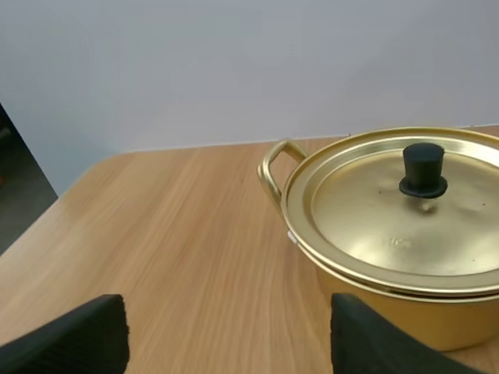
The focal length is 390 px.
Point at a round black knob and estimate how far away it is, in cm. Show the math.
Pixel: (424, 182)
Endpoints: (421, 197), (428, 143)
Span in the image = sqrt((428 - 421)^2 + (197 - 143)^2) = 54 px
Physical span ≈ 3.2 cm
Depth = focal length * physical span / span in the image = 390 * 3.2 / 54 = 23.1 cm
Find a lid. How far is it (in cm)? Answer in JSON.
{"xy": [468, 214], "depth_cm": 21.3}
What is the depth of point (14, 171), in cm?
286.9
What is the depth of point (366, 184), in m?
0.251
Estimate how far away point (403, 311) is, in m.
0.197
